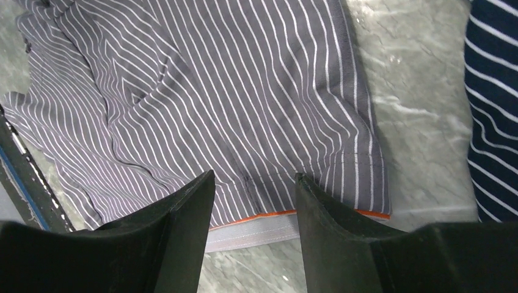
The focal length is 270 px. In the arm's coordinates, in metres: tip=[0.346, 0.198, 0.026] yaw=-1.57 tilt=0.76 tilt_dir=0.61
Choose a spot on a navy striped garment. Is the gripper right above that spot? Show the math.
Navy striped garment: at (492, 32)
Where the gripper would land: (265, 170)
Error right in the picture: about 0.092 m
Error up in the picture: about 0.071 m
Picture right, in the arm's axes = (cos(yaw), sin(yaw)) = (cos(-1.57), sin(-1.57)) = (0.001, -1.000)
Picture up, in the arm's axes = (-sin(yaw), cos(yaw)) = (1.000, 0.001)
Move = error right * picture right + error up * picture up = 0.092 * (0.001, -1.000) + 0.071 * (1.000, 0.001) = (0.071, -0.092) m
New position = tip + move = (0.346, 0.198) + (0.071, -0.092) = (0.417, 0.106) m
Distance to move = sqrt(0.071^2 + (-0.092)^2) = 0.116 m
Lined up (within 0.02 m)? 0.116 >= 0.02, so no
